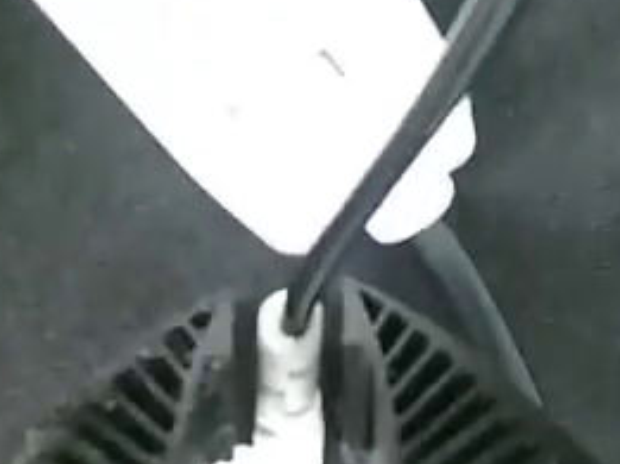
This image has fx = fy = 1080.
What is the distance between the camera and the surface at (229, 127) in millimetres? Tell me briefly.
Close to 122 mm.

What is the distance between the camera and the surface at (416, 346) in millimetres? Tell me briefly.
Close to 122 mm.

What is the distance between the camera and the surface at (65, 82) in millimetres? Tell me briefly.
Close to 135 mm.

